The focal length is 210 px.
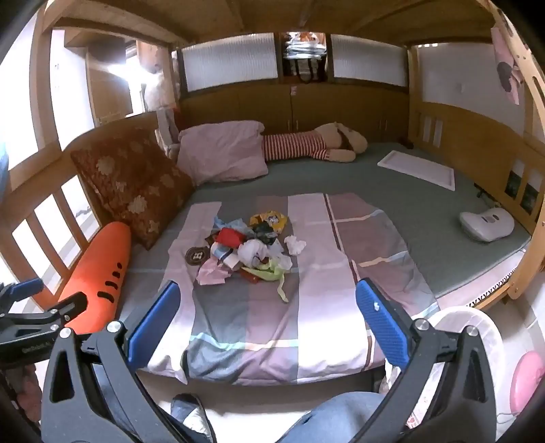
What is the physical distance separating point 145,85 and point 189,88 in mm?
361

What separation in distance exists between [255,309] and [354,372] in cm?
23.9

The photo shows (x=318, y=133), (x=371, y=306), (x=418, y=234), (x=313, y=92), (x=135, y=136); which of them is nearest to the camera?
(x=371, y=306)

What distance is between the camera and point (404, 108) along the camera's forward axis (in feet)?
4.153

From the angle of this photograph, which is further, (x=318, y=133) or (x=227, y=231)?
(x=318, y=133)

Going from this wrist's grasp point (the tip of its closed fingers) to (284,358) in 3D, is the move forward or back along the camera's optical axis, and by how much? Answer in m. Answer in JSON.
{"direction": "forward", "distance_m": 0.191}

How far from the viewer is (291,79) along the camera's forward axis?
1.246 metres

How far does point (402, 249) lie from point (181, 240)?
0.648m

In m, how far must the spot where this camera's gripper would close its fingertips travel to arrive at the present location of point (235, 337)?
0.313

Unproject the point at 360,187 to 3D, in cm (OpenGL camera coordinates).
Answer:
(32.3, 12.2, -69.1)

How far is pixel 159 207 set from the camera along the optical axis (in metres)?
0.693

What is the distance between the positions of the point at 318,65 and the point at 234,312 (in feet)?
5.155

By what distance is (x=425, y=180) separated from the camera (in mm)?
661

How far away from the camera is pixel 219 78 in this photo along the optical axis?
1.257 m

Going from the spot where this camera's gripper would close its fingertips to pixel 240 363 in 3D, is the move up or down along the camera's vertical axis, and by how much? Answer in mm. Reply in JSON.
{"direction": "down", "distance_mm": 227}

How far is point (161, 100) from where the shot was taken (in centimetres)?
119.7

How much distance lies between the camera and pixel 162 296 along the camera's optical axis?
0.091 metres

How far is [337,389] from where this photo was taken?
500mm

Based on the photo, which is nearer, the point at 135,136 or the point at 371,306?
the point at 371,306

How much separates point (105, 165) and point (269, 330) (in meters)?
0.733

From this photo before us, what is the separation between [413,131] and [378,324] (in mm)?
1851

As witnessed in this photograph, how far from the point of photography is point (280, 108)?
134.4 centimetres

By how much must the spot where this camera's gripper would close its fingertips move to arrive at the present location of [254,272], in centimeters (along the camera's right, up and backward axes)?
(-3.4, -7.3, -32.0)

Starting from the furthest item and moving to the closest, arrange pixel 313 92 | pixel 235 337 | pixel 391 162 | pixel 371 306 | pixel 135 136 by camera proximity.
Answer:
1. pixel 313 92
2. pixel 391 162
3. pixel 135 136
4. pixel 235 337
5. pixel 371 306

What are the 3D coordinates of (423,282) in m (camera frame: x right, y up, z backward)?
(0.341, -0.134, -0.358)

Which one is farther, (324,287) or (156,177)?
(156,177)

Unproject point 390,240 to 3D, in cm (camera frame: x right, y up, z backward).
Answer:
(31.2, -4.8, -47.7)
